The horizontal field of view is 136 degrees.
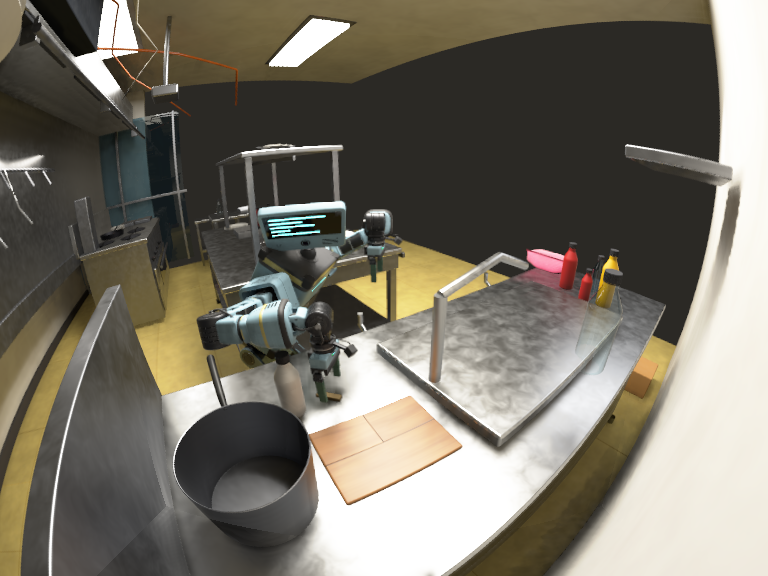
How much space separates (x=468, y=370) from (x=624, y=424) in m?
1.740

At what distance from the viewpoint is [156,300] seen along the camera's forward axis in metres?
3.022

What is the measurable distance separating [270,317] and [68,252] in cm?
332.7

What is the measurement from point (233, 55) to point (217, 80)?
4.257 ft

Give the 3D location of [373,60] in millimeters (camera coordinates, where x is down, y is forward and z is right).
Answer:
(-3563, 4182, -164)

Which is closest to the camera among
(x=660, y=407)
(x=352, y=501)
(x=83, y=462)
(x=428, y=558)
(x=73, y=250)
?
(x=83, y=462)

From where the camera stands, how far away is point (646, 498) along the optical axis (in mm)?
343

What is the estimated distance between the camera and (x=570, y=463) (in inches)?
46.05

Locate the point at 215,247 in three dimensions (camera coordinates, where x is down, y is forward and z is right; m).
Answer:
(-0.359, 2.576, -1.492)

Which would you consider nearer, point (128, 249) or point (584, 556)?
point (584, 556)

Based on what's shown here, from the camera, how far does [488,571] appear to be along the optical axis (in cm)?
98.7

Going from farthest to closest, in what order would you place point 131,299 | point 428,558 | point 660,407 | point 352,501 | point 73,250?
point 131,299
point 73,250
point 660,407
point 352,501
point 428,558

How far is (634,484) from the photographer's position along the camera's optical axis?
21.94 inches

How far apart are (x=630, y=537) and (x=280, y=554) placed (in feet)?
2.012

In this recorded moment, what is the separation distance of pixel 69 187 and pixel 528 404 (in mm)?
4395

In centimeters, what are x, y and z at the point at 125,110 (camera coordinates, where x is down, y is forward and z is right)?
(-245.1, 295.3, -356.9)

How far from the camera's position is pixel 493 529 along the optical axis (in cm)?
50.2

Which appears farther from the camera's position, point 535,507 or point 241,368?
point 241,368

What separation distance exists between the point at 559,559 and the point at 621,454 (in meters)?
0.954

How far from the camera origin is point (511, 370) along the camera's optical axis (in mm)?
925

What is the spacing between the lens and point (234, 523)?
40.2 centimetres

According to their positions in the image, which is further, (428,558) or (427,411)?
(427,411)

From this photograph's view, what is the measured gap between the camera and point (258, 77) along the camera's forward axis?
14.683ft
